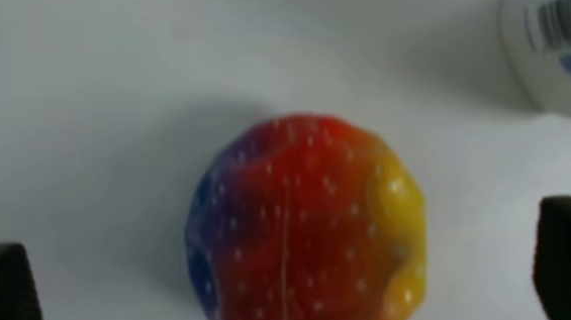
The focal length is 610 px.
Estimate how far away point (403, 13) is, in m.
0.207
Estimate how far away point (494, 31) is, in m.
0.211
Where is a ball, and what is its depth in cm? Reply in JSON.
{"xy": [304, 226], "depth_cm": 13.6}
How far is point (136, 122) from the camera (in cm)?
19.4
